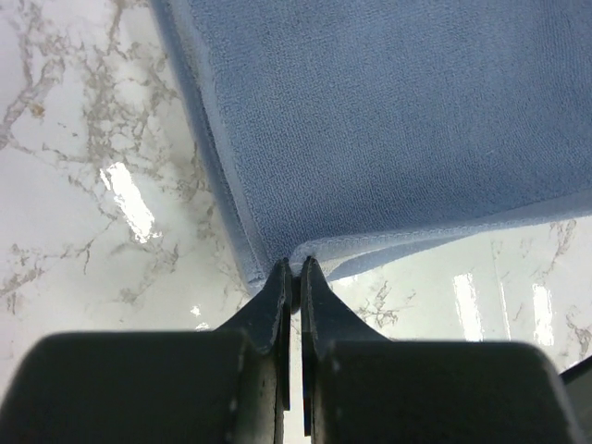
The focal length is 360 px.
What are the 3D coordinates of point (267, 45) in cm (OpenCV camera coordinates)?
(-1.5, -8.1, 16.4)

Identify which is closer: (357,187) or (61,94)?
(61,94)

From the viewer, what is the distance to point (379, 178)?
19.0 centimetres

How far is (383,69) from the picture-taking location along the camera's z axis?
0.181 meters

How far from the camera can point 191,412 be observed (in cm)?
3.1

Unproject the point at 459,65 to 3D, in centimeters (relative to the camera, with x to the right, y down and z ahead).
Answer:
(8.4, -8.4, 19.0)

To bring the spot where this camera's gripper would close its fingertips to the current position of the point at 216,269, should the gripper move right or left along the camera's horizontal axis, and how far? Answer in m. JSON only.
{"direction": "left", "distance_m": 0.042}

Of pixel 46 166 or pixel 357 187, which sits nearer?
pixel 46 166

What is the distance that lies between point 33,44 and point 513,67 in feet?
0.757

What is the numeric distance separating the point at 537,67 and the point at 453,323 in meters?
0.163

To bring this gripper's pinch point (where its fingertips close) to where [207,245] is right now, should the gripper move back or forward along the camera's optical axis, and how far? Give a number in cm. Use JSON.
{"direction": "forward", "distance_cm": 3.2}

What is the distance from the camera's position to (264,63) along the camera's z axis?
0.544ft

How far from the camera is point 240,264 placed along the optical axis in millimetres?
189

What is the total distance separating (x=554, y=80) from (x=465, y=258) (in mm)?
114

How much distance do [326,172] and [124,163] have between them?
94 millimetres

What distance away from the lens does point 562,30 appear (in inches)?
7.89

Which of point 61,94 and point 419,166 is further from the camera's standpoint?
point 419,166

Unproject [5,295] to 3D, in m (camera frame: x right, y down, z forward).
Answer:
(-0.133, 0.032, 0.161)

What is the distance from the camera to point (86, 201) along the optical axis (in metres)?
0.161

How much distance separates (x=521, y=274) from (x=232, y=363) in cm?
26.8

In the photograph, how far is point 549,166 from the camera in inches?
8.12

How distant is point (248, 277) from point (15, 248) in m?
0.105

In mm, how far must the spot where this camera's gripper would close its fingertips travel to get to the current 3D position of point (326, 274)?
51

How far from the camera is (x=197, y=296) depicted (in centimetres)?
18.7

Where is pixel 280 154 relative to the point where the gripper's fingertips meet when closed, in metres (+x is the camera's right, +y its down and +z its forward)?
(-0.008, -0.052, 0.026)
